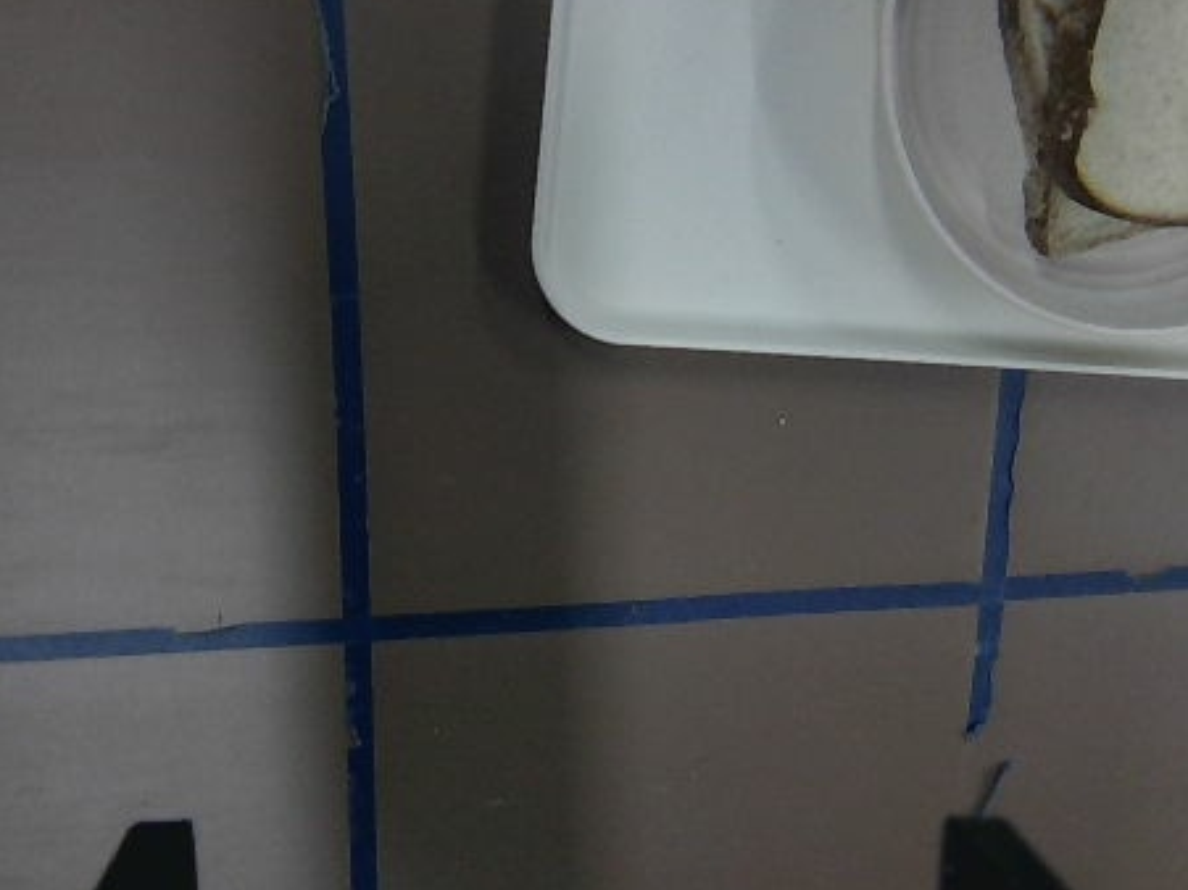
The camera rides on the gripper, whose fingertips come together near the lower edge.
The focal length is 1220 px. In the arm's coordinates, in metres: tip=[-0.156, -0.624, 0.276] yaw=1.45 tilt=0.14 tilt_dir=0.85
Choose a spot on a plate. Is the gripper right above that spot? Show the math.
Plate: at (1173, 277)
Going straight down, the gripper lands at: (413, 429)
Offset right in the image ~ 0.281 m
Offset up in the image ~ 0.044 m
Image right, in the arm's axes = (cos(yaw), sin(yaw)) = (cos(1.45), sin(1.45)) = (0.121, 0.993)
Image up, in the arm's axes = (-sin(yaw), cos(yaw)) = (-0.993, 0.121)
Move = offset right * image right + offset up * image up = 0.281 * (0.121, 0.993) + 0.044 * (-0.993, 0.121) = (-0.010, 0.284) m
Target = tip + move = (-0.156, -0.624) + (-0.010, 0.284) = (-0.166, -0.340) m
Distance to move = sqrt((-0.010)**2 + 0.284**2) = 0.284 m
Lined up (within 0.02 m)? 0.284 >= 0.02, so no
